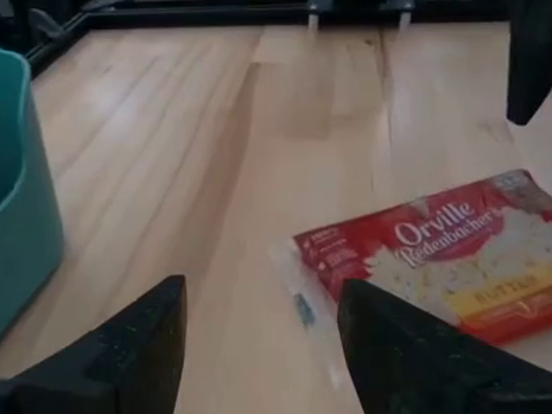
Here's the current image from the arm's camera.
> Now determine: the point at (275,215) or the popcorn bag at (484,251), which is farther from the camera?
the point at (275,215)
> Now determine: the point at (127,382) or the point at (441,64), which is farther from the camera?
the point at (441,64)
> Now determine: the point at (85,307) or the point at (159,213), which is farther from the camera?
the point at (159,213)
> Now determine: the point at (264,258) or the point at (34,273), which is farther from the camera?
the point at (264,258)
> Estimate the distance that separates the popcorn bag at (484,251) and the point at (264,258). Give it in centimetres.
It comes to 12.6 centimeters.
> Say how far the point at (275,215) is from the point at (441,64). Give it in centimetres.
Around 28.4 centimeters, point to point.
